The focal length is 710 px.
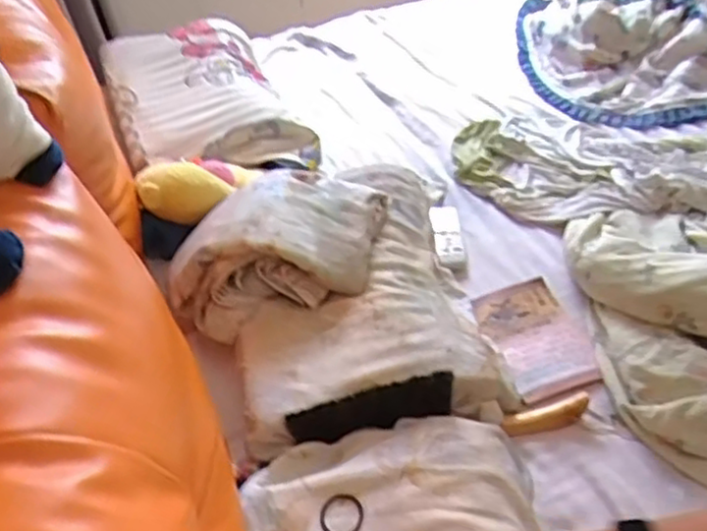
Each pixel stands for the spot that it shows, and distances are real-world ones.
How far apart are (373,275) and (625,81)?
0.84 metres

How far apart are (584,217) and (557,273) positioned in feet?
0.36

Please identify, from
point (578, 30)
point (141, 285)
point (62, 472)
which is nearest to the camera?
point (62, 472)

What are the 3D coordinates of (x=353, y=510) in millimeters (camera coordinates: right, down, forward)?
(1, 289, 837)

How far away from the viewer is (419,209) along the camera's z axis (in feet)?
4.20

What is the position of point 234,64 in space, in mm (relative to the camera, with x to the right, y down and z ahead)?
(-279, -470, 1661)

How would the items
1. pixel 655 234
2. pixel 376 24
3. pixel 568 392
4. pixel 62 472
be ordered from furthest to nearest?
pixel 376 24 → pixel 655 234 → pixel 568 392 → pixel 62 472

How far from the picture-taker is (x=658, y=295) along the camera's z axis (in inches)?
39.52

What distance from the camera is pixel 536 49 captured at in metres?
1.73

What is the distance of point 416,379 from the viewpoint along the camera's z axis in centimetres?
92.3

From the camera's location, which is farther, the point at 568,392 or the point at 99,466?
the point at 568,392

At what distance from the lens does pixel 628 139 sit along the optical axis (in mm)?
1403

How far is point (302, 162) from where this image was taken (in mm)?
1439

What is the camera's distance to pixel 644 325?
102.2 centimetres

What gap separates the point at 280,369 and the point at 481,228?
19.17 inches

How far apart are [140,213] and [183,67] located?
52.7cm

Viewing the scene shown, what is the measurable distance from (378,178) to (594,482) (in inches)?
24.87

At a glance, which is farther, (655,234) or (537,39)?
(537,39)

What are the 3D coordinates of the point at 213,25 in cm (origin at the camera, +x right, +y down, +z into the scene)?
(-34.9, -59.8, 176.9)

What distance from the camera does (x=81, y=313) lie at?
0.66 m

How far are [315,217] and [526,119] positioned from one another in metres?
0.64

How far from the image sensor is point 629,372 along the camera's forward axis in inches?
38.96

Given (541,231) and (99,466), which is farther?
(541,231)
